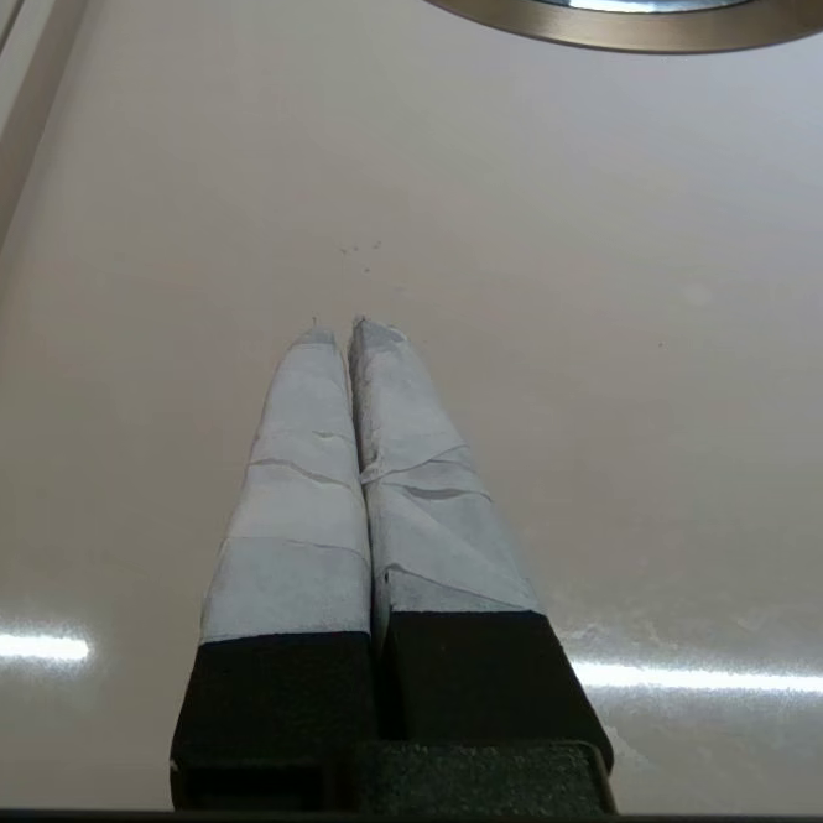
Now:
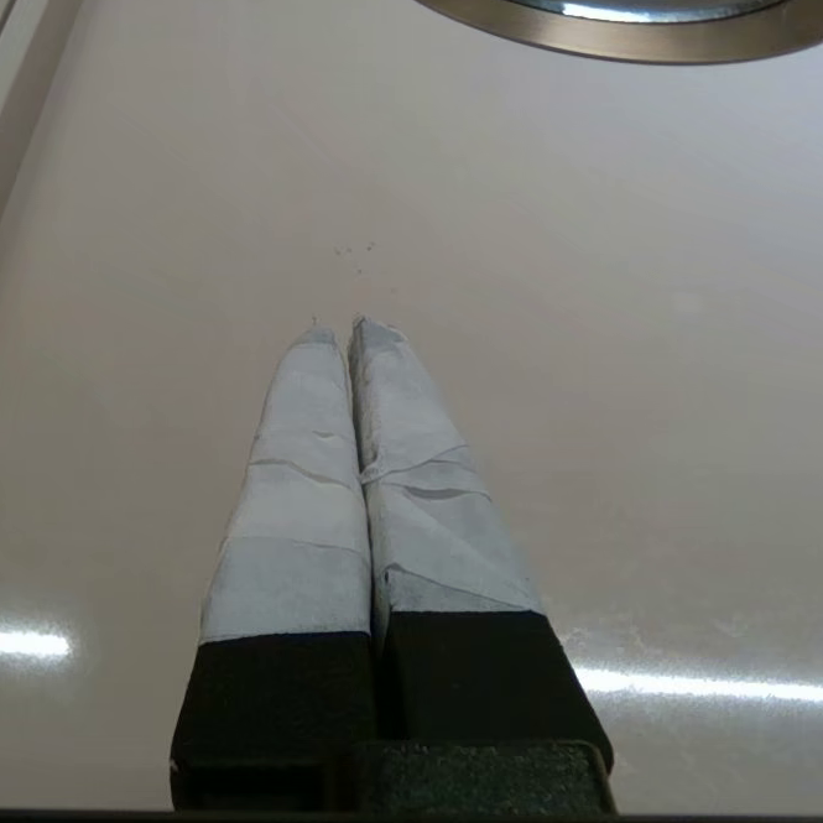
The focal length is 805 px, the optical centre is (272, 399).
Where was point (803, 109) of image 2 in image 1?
[814, 96]
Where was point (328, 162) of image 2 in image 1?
[334, 162]
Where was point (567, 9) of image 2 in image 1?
[572, 1]
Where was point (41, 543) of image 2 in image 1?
[54, 548]
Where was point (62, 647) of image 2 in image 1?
[76, 651]
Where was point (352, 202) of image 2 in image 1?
[358, 201]
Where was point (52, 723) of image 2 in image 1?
[67, 726]
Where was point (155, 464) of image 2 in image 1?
[165, 467]
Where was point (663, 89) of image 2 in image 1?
[671, 79]
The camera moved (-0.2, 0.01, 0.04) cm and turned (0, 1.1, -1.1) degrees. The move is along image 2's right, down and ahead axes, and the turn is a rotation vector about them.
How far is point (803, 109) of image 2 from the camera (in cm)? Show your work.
Match in image 1: (814, 96)
Lens distortion: too large to triangulate
Estimated depth ≈ 36.7 cm
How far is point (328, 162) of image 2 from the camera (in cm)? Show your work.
Match in image 1: (334, 162)
Lens distortion: small
Corrected for the turn = (334, 162) rotated by (0, -1.1, 1.1) degrees = (323, 163)
Disparity in x = 323 - 328 = -5 px, too small to triangulate
Estimated depth ≈ 34.6 cm
